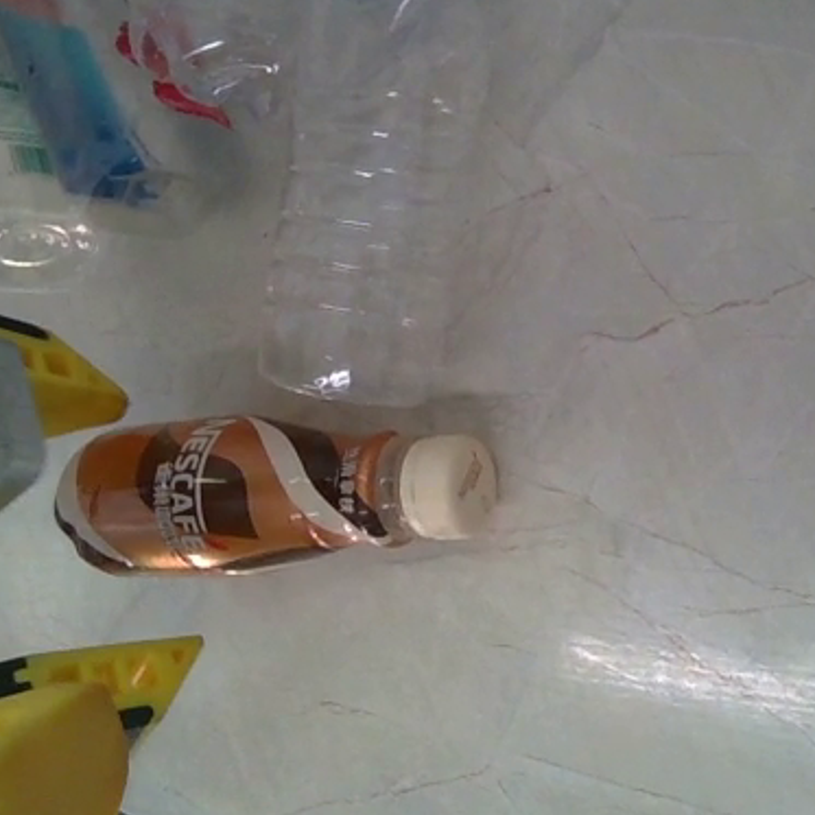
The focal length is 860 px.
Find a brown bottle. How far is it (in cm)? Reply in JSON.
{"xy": [208, 497], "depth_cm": 27.8}
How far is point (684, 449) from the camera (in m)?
0.244
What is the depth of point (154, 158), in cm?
30.5
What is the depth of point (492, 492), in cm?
27.8
